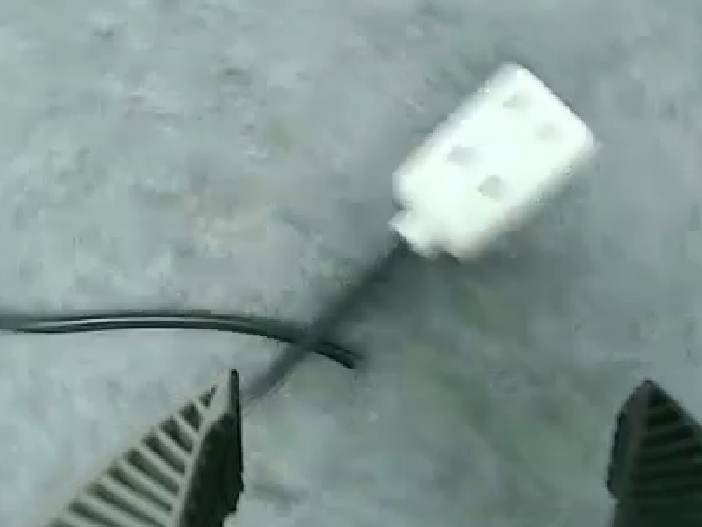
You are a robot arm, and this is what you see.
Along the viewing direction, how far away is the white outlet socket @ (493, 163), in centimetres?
22.1
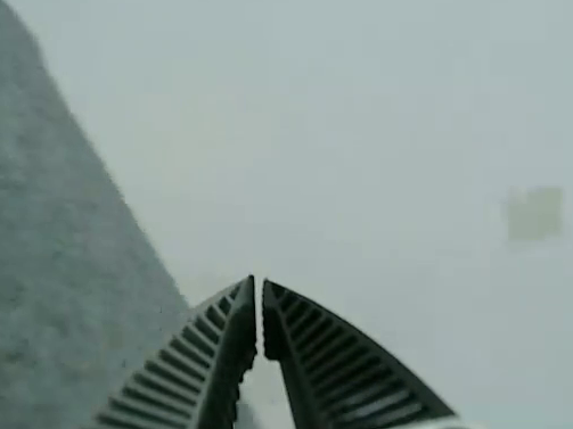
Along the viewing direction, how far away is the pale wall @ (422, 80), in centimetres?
41.2
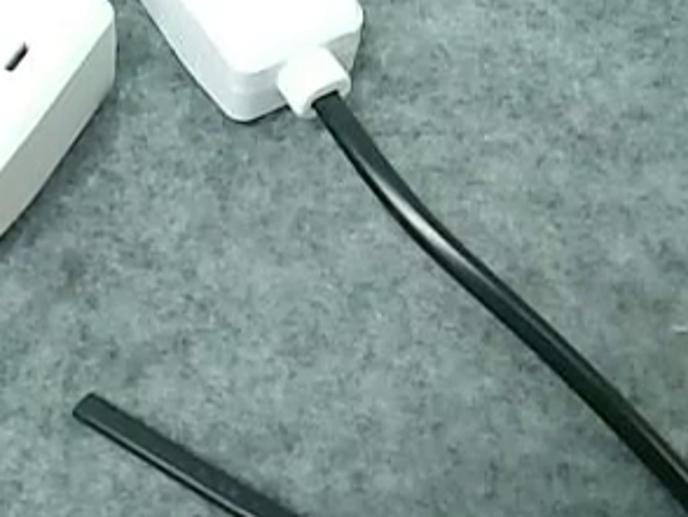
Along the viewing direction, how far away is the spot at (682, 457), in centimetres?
17.3
